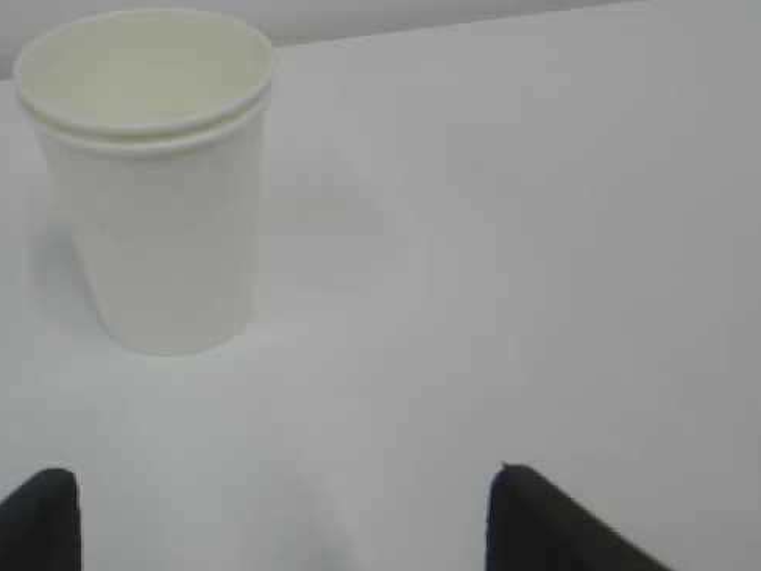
width of the cup near (156,177)?
5.8 centimetres, roughly.
From the image, estimate how long the cup near (156,177) really is.
About 10.1 centimetres.
Tell me the distance between the camera and the cup near (156,177).
About 19.3 centimetres.
